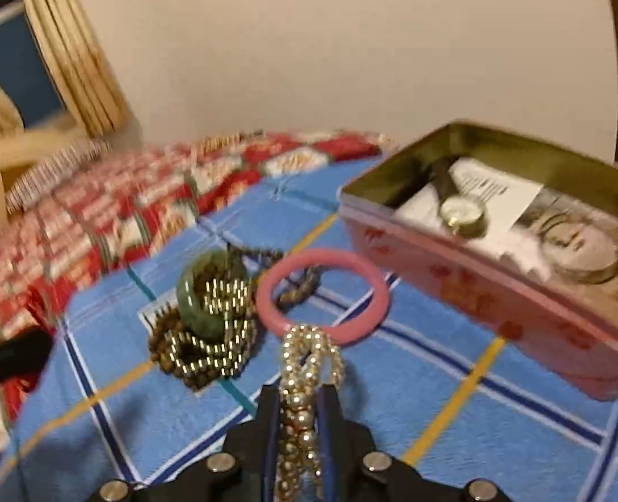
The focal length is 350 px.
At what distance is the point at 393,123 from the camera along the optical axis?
1.391 metres

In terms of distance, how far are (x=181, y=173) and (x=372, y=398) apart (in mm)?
499

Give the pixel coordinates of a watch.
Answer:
[460, 210]

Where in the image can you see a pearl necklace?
(304, 374)

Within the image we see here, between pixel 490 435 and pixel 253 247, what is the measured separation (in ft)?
0.708

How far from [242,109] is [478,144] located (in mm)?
1853

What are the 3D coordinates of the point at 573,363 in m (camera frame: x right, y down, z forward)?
(0.120, 0.044, 0.116)

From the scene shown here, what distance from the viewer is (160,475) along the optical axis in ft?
0.439

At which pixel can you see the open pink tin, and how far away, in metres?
(491, 284), 0.146 metres

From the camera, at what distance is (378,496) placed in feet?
0.187

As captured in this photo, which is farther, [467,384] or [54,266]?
[54,266]

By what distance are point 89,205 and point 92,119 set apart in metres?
1.456

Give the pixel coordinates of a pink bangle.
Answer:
(321, 295)

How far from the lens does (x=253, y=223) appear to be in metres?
0.301

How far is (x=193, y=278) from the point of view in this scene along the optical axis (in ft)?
0.663

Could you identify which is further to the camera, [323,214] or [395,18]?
[395,18]

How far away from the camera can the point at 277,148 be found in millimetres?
516

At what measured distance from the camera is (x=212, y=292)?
0.653 ft

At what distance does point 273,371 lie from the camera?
0.582 ft

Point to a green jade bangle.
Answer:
(202, 298)

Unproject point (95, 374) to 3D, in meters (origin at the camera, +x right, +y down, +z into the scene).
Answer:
(-0.145, 0.079, 0.193)

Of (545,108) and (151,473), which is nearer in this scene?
(151,473)
